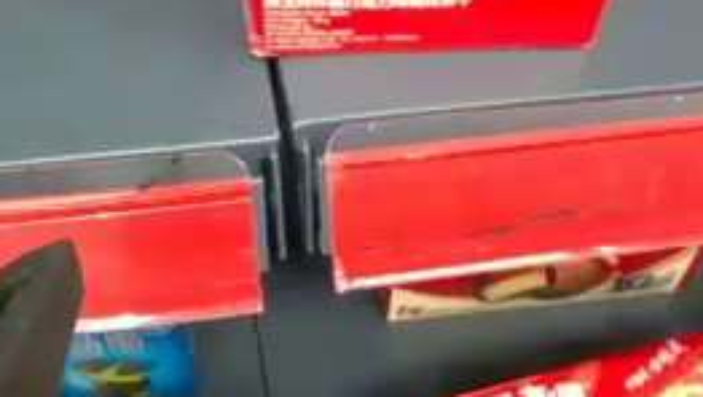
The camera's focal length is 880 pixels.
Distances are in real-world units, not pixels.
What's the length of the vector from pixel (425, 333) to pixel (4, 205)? 0.505 m
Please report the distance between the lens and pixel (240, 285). 0.246 m
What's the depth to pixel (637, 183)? 0.258 m
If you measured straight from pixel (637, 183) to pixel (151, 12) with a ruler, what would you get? 0.152 m
